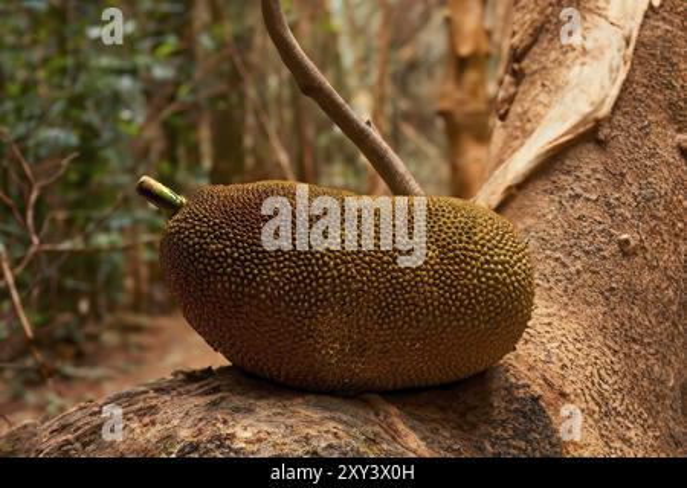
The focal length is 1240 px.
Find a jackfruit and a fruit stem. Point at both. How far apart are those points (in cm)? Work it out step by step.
Jackfruit: at (348, 292), depth ≈ 129.1 cm
Fruit stem: at (159, 195), depth ≈ 136.0 cm
Offset across the image ≈ 23.2 cm
Depth offset = 136.0 - 129.1 = 6.9 cm
Distance = sqrt(offset across the image^2 + depth offset^2) = sqrt(23.2^2 + 6.9^2) = 24.2 cm
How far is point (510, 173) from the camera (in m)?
1.65
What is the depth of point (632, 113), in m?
1.65
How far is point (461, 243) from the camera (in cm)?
132.4
